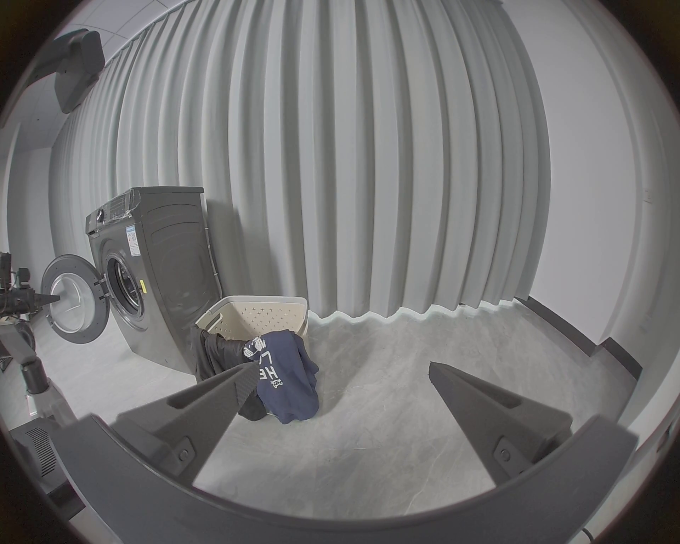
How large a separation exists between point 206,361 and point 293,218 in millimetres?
767

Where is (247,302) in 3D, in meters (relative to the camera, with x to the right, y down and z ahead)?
(-0.394, 0.131, 0.719)

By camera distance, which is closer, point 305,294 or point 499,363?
point 499,363

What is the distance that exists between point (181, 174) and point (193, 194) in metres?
0.35

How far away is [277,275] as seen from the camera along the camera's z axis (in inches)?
43.31

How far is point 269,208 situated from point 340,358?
0.89m

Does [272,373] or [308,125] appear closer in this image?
[272,373]

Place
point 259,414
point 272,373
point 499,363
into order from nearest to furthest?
point 272,373 < point 259,414 < point 499,363

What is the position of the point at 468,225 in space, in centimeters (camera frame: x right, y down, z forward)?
(74.4, -26.7, 92.5)

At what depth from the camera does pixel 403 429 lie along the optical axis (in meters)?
0.49

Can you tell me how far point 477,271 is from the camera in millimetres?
1038

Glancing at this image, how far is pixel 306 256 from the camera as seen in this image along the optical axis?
1.05 metres

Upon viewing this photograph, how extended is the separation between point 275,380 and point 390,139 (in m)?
1.12

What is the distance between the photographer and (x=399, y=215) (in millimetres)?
918

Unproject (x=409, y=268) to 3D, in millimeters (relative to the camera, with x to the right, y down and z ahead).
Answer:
(420, -16, 1090)

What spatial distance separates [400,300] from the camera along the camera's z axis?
45.64 inches

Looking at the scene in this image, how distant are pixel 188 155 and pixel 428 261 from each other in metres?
1.58

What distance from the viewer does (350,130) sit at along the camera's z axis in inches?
30.73

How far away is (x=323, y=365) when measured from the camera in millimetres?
809

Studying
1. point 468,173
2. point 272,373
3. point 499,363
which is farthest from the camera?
point 468,173

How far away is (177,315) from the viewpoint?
615 mm

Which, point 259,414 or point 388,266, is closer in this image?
point 259,414

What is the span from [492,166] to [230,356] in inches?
59.44
